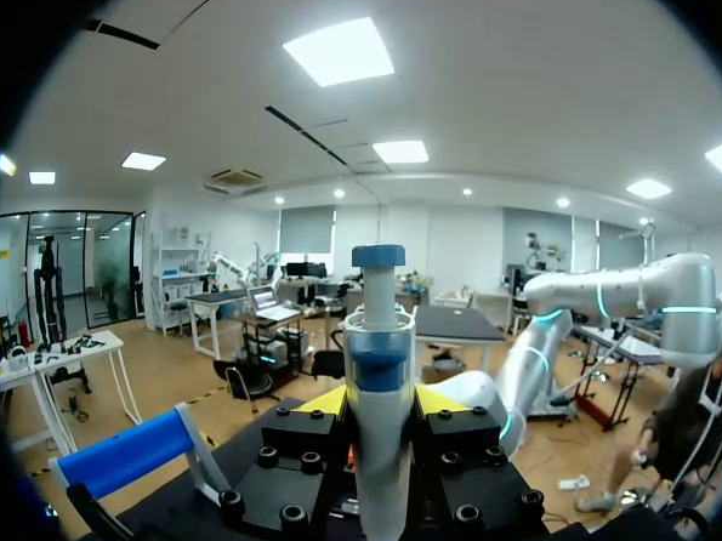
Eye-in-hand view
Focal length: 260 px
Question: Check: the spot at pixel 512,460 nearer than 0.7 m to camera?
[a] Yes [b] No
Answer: [b] No

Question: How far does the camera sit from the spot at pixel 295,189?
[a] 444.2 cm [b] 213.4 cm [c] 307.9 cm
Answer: [a] 444.2 cm

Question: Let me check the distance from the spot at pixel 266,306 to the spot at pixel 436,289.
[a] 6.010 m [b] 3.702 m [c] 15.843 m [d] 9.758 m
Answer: [b] 3.702 m

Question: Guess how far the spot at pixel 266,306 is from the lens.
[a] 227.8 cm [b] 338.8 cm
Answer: [a] 227.8 cm

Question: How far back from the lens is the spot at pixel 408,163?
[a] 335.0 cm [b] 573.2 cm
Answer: [a] 335.0 cm

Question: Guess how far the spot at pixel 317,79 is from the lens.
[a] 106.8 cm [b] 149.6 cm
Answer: [b] 149.6 cm

